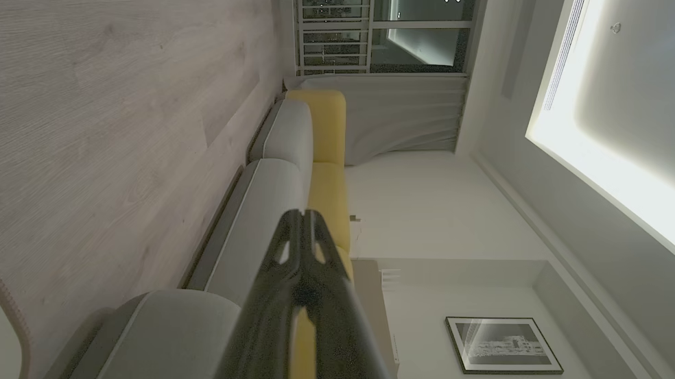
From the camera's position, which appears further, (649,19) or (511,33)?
(511,33)

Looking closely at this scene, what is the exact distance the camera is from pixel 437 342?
249.1 centimetres

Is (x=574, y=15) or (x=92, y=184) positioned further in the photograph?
(x=574, y=15)

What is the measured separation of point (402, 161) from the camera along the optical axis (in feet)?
14.322

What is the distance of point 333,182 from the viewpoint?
300.3 cm

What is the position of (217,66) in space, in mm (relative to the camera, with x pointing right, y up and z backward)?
(-559, 576, -1502)

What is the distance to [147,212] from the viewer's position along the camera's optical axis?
0.917 metres

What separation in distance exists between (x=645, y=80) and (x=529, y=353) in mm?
2242

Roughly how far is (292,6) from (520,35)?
2.620m

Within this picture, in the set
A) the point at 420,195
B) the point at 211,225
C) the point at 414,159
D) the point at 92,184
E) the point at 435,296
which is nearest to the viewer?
the point at 92,184

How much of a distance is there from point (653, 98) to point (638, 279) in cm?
134.6

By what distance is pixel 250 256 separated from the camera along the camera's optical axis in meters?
1.201

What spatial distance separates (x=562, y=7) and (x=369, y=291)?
3.176 meters

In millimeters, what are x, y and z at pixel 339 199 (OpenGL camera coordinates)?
(5, -76, -2767)

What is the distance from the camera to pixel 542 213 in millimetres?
3489

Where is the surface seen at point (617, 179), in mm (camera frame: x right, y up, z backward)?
(2272, 79, -2833)

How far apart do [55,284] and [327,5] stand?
13.000 ft

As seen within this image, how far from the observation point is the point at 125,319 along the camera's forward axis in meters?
0.634

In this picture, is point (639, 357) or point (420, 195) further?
point (420, 195)

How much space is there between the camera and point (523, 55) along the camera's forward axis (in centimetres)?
389.0

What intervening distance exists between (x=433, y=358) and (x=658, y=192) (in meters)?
2.004

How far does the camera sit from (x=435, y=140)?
441.9 centimetres

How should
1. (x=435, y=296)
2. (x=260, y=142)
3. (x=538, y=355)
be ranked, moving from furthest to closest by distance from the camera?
(x=435, y=296) → (x=538, y=355) → (x=260, y=142)
